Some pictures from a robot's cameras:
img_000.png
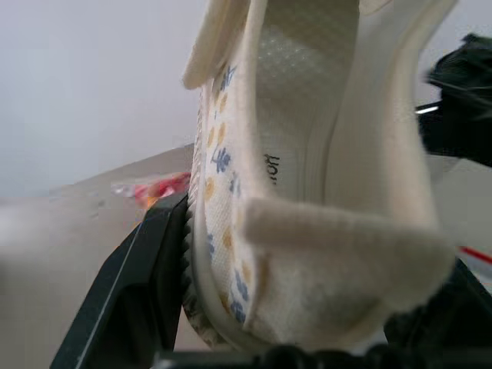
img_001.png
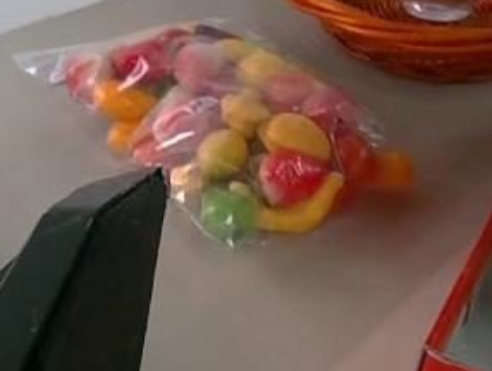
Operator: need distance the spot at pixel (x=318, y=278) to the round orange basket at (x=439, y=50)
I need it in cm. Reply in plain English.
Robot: Straight line: 16.7 centimeters.
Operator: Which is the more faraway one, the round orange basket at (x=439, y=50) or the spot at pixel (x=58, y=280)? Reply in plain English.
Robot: The round orange basket at (x=439, y=50), it's more distant.
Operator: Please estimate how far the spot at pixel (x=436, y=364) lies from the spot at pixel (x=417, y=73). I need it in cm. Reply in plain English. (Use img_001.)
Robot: Approximately 27.6 centimeters.
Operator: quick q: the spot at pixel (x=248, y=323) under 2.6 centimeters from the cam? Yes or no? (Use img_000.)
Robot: no
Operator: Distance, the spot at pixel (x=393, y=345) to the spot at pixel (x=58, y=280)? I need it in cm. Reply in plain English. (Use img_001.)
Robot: Straight line: 25.1 centimeters.
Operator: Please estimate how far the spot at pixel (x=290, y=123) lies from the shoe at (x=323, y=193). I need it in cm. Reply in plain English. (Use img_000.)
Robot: Around 2.8 centimeters, point to point.
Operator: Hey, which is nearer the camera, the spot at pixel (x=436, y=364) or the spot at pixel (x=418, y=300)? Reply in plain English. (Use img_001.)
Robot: Looks like the spot at pixel (x=436, y=364).
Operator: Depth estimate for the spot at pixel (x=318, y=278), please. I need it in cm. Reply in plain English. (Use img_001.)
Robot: Estimated at 32.5 centimeters.
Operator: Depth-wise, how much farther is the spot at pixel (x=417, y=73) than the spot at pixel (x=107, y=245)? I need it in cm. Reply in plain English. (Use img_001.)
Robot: The spot at pixel (x=417, y=73) sits 37.0 centimeters further back.
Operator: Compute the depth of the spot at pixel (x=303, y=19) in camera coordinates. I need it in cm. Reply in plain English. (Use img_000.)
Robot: Around 10.2 centimeters.
